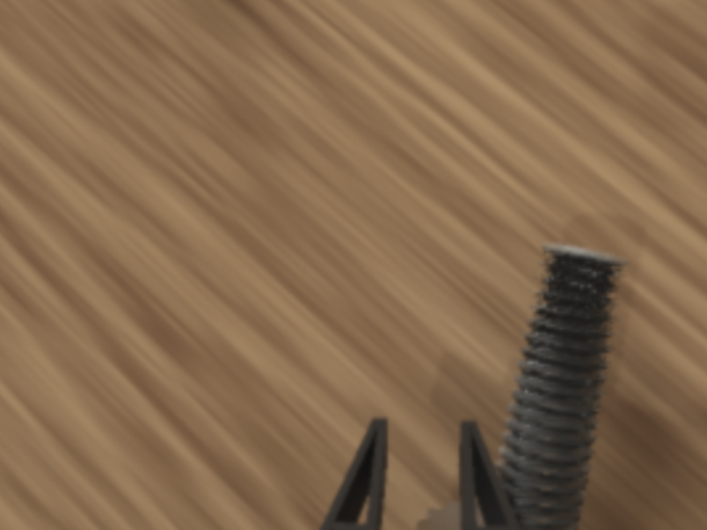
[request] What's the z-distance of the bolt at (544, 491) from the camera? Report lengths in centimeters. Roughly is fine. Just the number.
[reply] 11
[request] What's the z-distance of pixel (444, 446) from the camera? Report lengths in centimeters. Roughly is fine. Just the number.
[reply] 15
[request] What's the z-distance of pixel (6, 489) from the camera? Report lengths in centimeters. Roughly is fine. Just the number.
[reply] 18
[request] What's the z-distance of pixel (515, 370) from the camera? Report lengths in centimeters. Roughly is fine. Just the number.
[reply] 15
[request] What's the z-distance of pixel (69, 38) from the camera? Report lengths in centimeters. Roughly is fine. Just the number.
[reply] 18
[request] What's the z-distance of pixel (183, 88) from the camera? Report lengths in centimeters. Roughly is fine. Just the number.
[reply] 17
